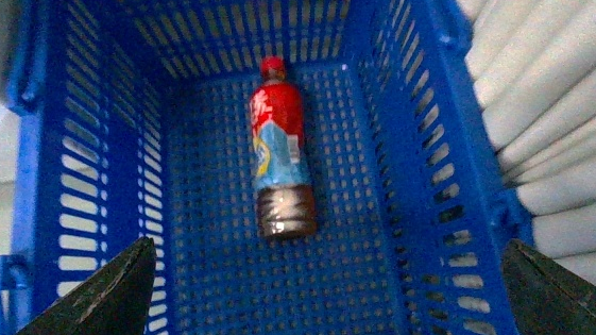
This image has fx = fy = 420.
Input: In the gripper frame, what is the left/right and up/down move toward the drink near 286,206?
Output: The gripper should go 0.5 in left and 8.2 in down.
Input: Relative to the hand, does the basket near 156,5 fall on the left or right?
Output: Left, I think.
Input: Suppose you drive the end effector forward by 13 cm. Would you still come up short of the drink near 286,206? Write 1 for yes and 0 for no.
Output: 1
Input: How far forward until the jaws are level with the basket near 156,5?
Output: About 14.5 in.
